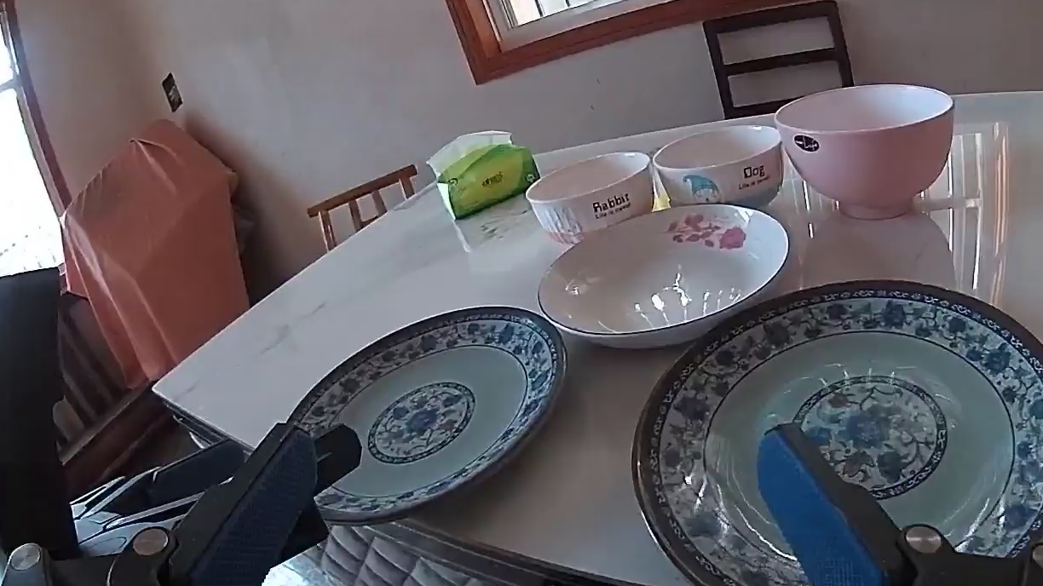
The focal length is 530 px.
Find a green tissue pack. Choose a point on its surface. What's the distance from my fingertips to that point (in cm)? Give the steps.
Where the fingertips would meet: at (541, 420), depth ≈ 12.9 cm
Green tissue pack: at (479, 171), depth ≈ 70.5 cm
Forward = object depth − fingertip depth = 70.5 − 12.9 = 57.6 cm
Right of the fingertips ≈ -8.0 cm
Down from the fingertips ≈ -17.9 cm
Distance = √(forward² + right² + down²) = √(57.6² + (-8.0)² + (-17.9)²) = 60.8 cm
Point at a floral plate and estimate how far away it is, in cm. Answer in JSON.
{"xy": [929, 398], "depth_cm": 18.3}
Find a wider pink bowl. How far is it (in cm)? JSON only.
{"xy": [867, 144], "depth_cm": 28.3}
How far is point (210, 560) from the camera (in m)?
0.061
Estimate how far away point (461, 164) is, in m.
0.720
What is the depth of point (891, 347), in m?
0.217
